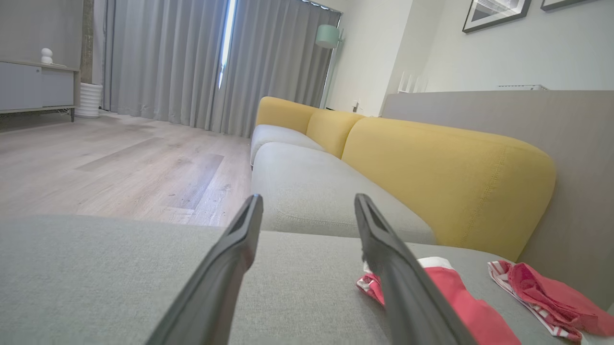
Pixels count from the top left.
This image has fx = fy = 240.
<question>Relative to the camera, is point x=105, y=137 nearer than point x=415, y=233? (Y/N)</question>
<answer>N</answer>
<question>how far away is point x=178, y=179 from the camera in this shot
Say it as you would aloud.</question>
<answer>one hundred forty-eight centimetres</answer>
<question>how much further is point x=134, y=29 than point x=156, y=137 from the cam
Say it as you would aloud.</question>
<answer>fifty-two centimetres</answer>
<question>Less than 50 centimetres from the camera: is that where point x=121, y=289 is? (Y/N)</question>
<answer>Y</answer>
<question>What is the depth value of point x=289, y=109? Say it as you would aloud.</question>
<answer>two hundred seventy-four centimetres</answer>
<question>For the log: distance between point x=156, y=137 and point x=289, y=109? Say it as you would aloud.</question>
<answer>one hundred forty-three centimetres</answer>
